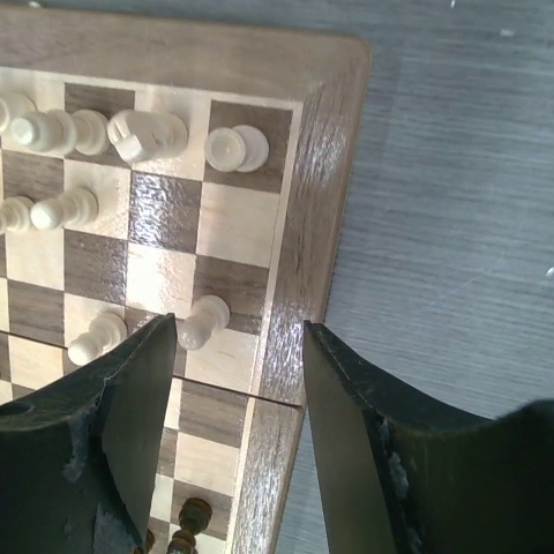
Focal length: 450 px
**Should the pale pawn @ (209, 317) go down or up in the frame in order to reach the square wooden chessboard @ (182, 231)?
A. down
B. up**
B

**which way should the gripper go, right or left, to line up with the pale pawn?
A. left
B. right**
A

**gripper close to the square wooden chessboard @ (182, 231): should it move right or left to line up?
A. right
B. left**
B

